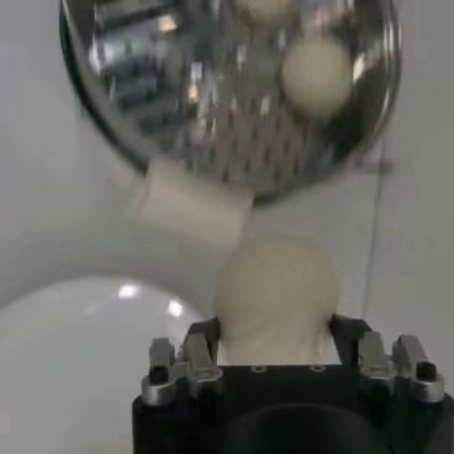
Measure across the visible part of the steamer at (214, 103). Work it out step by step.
Physical span ≈ 28.0 cm
Edges: (82, 103), (395, 103)
Span in the image = 395 - 82 = 313 px
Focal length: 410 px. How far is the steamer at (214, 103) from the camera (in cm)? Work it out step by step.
Depth = focal length × physical span / span in the image = 410 × 28.0 / 313 = 36.7 cm
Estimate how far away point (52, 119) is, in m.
0.46
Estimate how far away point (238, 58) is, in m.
0.40
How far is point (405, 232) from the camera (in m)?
0.61
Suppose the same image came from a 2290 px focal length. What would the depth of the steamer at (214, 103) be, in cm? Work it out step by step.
Depth = focal length × physical span / span in the image = 2290 × 28.0 / 313 = 204.9 cm
